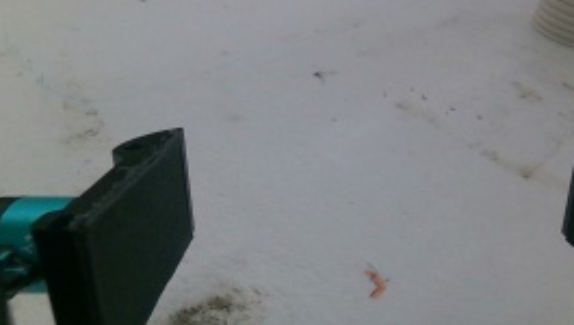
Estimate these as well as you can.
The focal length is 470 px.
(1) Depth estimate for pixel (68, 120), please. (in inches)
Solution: 8.8 in.
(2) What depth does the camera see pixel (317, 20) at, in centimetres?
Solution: 32.5 cm.
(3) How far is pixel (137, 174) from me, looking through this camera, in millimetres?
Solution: 80 mm.
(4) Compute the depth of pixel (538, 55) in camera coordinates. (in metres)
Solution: 0.292 m.
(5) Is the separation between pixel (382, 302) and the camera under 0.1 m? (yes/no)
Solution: No.
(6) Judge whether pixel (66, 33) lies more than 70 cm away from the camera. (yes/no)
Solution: No.
